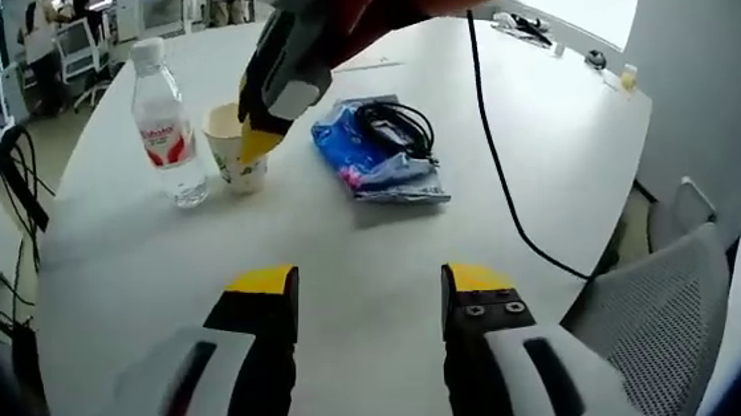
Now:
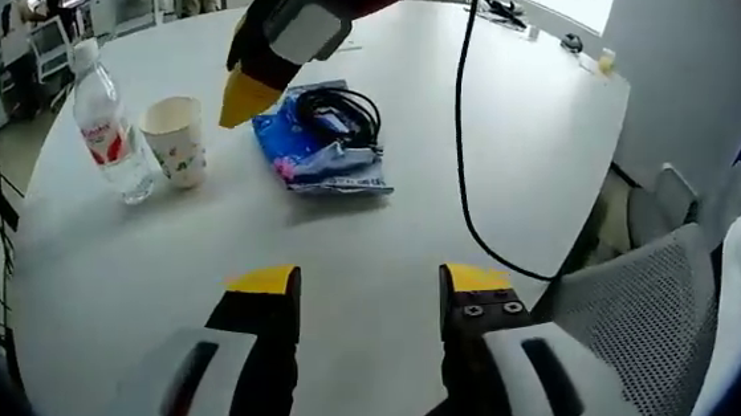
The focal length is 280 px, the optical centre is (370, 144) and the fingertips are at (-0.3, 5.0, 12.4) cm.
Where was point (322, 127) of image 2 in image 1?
[383, 139]
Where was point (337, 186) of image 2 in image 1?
[403, 194]
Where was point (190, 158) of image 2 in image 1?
[255, 163]
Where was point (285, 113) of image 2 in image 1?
[343, 125]
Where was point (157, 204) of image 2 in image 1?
[213, 208]
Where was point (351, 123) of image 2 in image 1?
[406, 136]
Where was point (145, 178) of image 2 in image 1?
[201, 182]
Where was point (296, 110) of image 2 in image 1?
[354, 122]
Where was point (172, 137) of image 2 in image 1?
[236, 142]
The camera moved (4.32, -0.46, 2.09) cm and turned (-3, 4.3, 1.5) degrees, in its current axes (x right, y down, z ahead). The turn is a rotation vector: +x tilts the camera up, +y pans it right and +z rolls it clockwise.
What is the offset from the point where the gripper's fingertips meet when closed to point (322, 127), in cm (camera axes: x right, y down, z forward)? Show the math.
In image 1: (383, 139)
Lens distortion: small
With the camera's turn undone = (383, 139) rotated by (3, -4.3, -1.5) degrees = (362, 124)
Disparity in x = 362 - 322 = 40 px
Pixels from centre = 362 - 370 = -8 px
Depth = (focal length * move right - pixels from centre * move ahead) / disparity = (280 * 4.32 - (-8) * 2.09) / 40 = (1209.6 - (-16.72)) / 40 = 1226.32 / 40 = 30.7 cm
Right of the camera = (x - centre x) * depth / focal length = (322 - 370) * 30.7 / 280 = -5.3 cm
Down from the camera = (y - centre y) * depth / focal length = (127 - 144) * 30.7 / 280 = -1.9 cm
From the fingertips = (right, down, depth) - fingertips = (-5.3, -1.9, 30.7) - (-0.3, 5.0, 12.4) = (-5.0, -6.9, 18.3) cm
Between the fingers? no
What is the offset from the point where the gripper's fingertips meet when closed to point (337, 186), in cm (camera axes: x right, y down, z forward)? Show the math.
In image 1: (403, 194)
Lens distortion: small
With the camera's turn undone = (403, 194) rotated by (3, -4.3, -1.5) degrees = (383, 178)
Disparity in x = 383 - 337 = 46 px
Pixels from centre = 383 - 370 = 13 px
Depth = (focal length * move right - pixels from centre * move ahead) / disparity = (280 * 4.32 - 13 * 2.09) / 46 = (1209.6 - 27.17) / 46 = 1182.43 / 46 = 25.7 cm
Right of the camera = (x - centre x) * depth / focal length = (337 - 370) * 25.7 / 280 = -3.0 cm
Down from the camera = (y - centre y) * depth / focal length = (186 - 144) * 25.7 / 280 = 3.9 cm
From the fingertips = (right, down, depth) - fingertips = (-3.0, 3.9, 25.7) - (-0.3, 5.0, 12.4) = (-2.7, -1.1, 13.3) cm
Between the fingers? no
